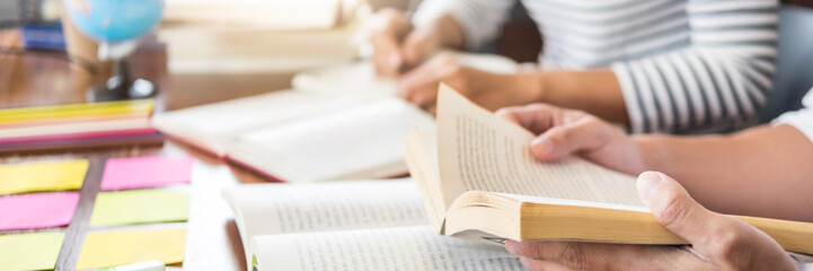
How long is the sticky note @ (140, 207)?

Around 7.4 centimeters

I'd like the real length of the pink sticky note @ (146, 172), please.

Around 7.6 centimeters

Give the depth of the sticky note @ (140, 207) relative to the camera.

Around 88.8 centimeters

